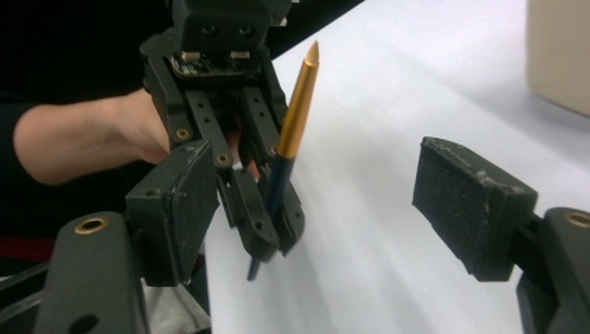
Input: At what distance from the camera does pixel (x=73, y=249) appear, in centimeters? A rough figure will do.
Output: 6 centimeters
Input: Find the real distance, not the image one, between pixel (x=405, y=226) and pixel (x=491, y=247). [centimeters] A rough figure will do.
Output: 14 centimeters
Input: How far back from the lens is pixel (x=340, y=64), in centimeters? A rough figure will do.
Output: 39 centimeters
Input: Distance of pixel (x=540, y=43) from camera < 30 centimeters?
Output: yes
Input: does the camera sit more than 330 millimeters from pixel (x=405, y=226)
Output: no
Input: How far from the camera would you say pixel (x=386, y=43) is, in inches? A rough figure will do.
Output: 14 inches
